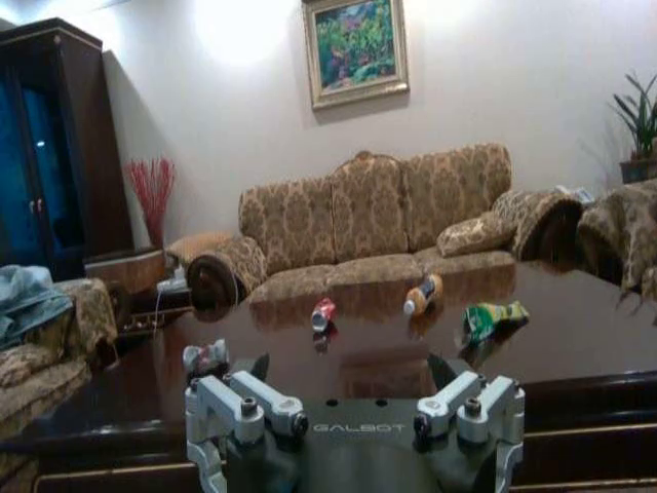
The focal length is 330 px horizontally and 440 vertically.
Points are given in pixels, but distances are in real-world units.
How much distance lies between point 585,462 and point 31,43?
365.9cm

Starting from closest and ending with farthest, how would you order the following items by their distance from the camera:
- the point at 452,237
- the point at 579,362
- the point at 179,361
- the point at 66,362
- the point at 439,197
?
the point at 579,362, the point at 179,361, the point at 66,362, the point at 452,237, the point at 439,197

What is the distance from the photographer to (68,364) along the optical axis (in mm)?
1430

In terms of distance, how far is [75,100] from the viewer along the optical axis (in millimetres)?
2561

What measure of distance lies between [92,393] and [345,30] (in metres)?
2.52

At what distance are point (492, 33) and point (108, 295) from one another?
288.1 centimetres

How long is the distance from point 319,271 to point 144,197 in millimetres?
1633

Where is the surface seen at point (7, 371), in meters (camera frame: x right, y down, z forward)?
(-1.256, 0.343, 1.285)

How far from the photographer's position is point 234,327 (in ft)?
4.25

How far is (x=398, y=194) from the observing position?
2.45 metres

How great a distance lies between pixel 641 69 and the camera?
2432mm

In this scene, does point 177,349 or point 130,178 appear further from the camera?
point 130,178

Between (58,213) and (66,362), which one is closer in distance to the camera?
(66,362)

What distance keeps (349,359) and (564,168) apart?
253.9 cm

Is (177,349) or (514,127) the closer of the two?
(177,349)

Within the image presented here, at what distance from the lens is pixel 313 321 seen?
1074 mm

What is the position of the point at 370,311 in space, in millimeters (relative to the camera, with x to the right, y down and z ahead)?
(138, 156, 1188)

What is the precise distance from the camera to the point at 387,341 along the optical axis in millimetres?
937

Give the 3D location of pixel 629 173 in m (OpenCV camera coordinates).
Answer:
(2.084, -0.421, 2.304)

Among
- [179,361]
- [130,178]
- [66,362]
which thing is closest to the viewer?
[179,361]

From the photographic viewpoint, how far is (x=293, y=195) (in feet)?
8.38

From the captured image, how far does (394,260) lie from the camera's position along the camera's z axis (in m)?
2.14

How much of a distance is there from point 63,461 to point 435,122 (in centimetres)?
264.1
